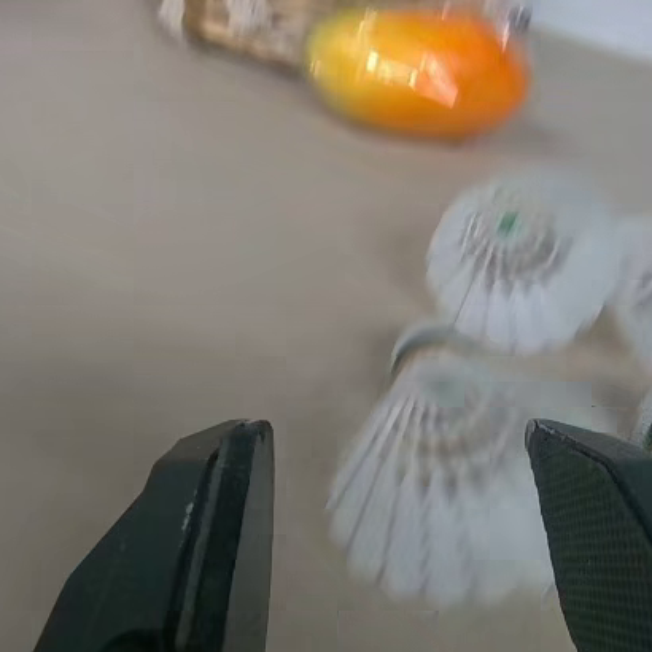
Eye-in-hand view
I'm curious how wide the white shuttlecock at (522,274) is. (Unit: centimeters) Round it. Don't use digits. six centimetres
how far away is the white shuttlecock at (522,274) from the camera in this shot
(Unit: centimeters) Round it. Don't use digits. twenty-one centimetres
